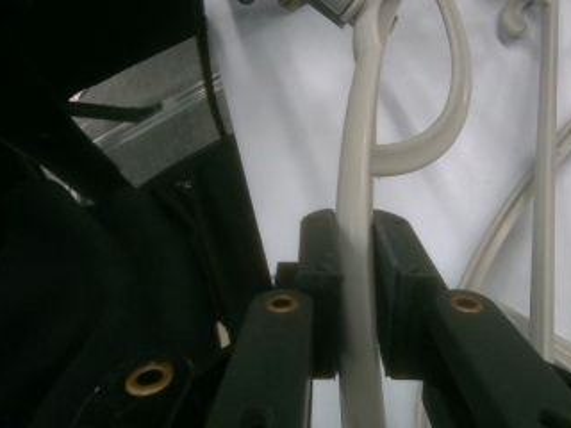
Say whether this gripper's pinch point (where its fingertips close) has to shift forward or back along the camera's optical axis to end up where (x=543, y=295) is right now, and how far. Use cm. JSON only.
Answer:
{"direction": "forward", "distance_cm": 4.8}

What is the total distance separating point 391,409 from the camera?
16.8 cm

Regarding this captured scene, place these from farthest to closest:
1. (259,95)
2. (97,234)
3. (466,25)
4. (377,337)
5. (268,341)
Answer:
(97,234) > (259,95) > (466,25) > (377,337) > (268,341)

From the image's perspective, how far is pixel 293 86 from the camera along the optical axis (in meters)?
0.281

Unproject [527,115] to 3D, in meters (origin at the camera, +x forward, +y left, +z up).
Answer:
(0.200, -0.131, 0.054)

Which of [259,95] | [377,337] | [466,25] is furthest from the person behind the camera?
[259,95]

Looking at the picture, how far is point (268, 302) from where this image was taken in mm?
70

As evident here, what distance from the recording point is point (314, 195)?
0.234m

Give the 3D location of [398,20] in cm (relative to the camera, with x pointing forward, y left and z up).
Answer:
(26.7, -8.0, 13.7)

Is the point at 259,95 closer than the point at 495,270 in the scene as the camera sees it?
No

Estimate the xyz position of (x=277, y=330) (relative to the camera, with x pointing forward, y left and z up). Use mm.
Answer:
(62, 1, -19)

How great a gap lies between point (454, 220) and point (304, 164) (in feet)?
0.323

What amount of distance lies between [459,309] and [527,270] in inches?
5.19

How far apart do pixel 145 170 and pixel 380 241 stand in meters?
1.303

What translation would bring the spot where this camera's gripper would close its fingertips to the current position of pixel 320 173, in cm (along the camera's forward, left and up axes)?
(12.8, -0.4, 3.1)

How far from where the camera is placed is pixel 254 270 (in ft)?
1.016

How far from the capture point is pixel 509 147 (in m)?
0.197

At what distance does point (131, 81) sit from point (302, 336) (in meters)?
1.691

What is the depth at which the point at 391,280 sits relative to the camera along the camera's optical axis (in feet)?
0.252

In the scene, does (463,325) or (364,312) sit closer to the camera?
(463,325)

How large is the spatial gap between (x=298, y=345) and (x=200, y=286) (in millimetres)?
271

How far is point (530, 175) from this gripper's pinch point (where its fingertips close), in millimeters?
131

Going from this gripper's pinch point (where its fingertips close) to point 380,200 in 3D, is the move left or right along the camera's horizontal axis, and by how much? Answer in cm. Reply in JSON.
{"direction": "right", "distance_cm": 3.6}

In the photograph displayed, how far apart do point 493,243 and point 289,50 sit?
0.684 feet

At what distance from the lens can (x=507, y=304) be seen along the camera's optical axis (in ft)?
0.548

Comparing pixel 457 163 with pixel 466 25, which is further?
pixel 466 25

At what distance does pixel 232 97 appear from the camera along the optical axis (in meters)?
0.303
